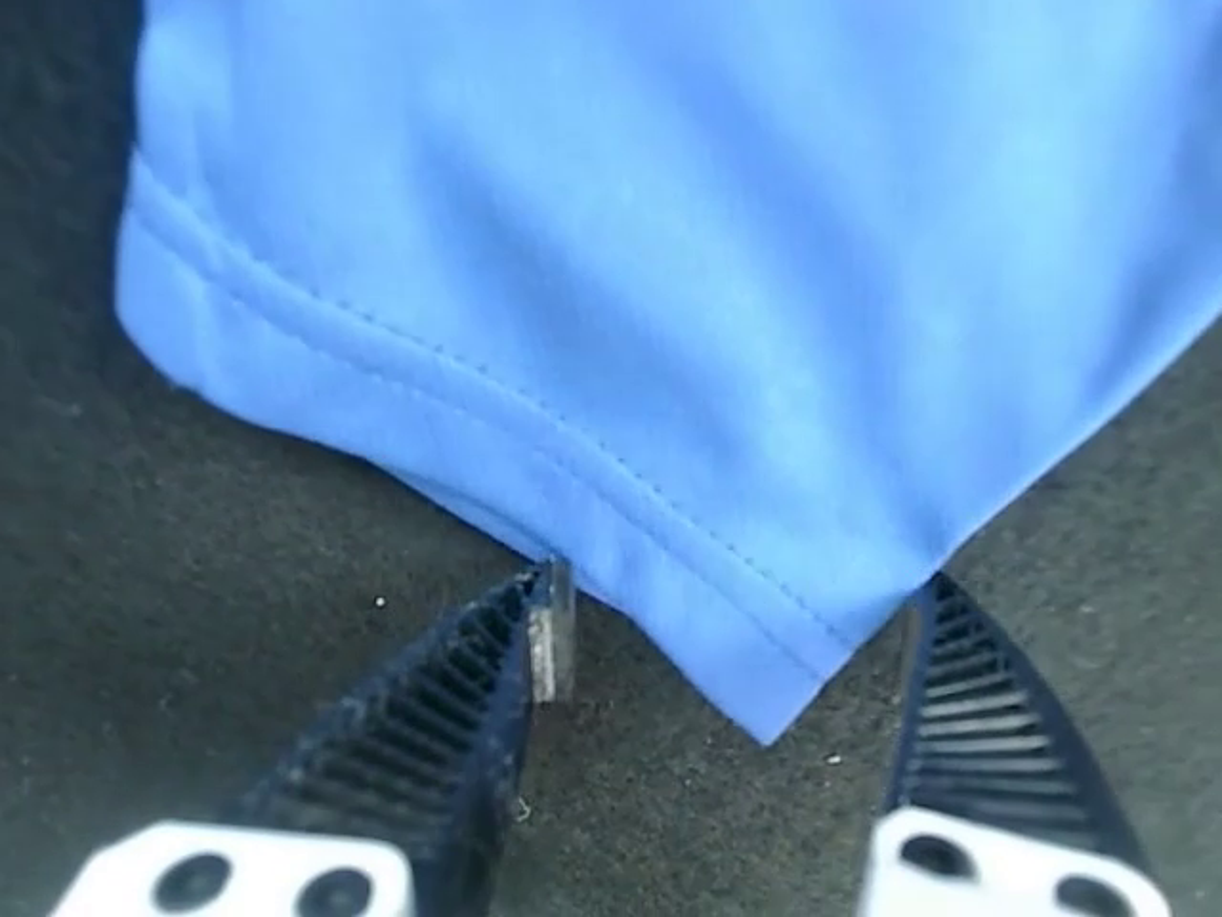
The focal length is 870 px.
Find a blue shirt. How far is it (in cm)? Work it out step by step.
Position in the image: (671, 251)
Opposite edges: (163, 371), (1159, 371)
Size in pixels = 1159 - 163 = 996 px
Real size ~ 13.0 cm
Depth = focal length * real size / size in pixels = 870 * 13.0 / 996 = 11.4 cm
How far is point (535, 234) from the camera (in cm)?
11.0
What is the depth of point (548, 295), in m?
0.11
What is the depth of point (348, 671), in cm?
14.9
